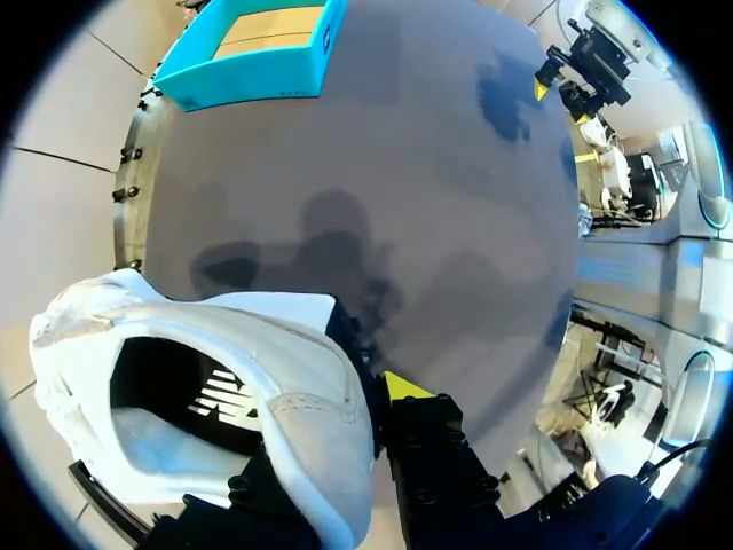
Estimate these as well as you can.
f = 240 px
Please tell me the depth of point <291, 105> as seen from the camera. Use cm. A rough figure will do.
About 34 centimeters.

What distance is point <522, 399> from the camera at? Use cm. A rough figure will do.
46 centimeters or so.

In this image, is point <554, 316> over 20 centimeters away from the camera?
Yes.

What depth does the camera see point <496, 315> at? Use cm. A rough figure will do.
42 centimeters from the camera.

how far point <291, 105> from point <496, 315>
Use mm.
Roughly 553 millimeters in a straight line.

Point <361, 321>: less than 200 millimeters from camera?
No.

